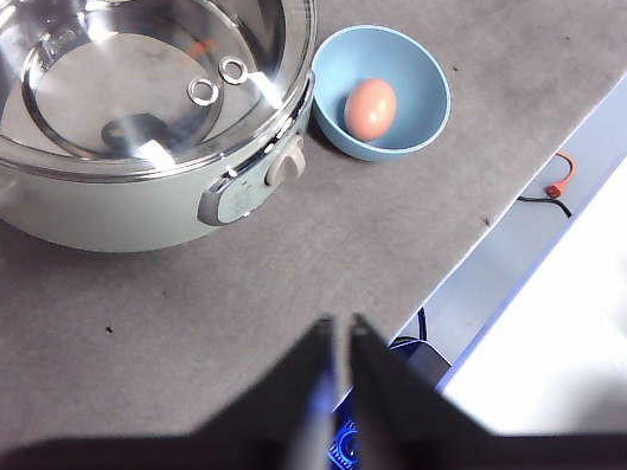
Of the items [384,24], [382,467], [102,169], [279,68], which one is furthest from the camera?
[384,24]

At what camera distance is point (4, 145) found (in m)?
0.276

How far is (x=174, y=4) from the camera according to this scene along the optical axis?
0.400 m

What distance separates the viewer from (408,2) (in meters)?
0.540

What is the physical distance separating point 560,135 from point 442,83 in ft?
0.520

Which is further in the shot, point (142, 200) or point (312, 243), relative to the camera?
point (312, 243)

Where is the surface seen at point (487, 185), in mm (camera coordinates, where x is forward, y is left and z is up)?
(483, -159, 45)

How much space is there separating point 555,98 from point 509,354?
266mm

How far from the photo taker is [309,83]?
0.347 m

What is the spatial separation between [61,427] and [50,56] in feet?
0.829

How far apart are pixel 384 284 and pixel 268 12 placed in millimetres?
223

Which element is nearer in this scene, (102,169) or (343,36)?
(102,169)

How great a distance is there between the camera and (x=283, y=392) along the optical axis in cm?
9.2

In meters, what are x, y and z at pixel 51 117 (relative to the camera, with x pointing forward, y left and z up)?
(0.375, 0.177, 0.080)

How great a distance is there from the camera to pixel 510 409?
43.7cm

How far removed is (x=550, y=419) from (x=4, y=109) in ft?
1.528

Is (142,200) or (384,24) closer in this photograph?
(142,200)

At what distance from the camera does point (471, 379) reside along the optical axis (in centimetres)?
44.1

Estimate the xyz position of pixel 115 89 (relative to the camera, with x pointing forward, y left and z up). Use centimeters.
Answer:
(39.0, 14.0, 10.4)

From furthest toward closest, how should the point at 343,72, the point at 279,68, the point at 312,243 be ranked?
the point at 343,72, the point at 312,243, the point at 279,68

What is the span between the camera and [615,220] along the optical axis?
50.9cm

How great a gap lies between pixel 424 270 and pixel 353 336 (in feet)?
1.114

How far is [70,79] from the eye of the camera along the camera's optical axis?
0.387m
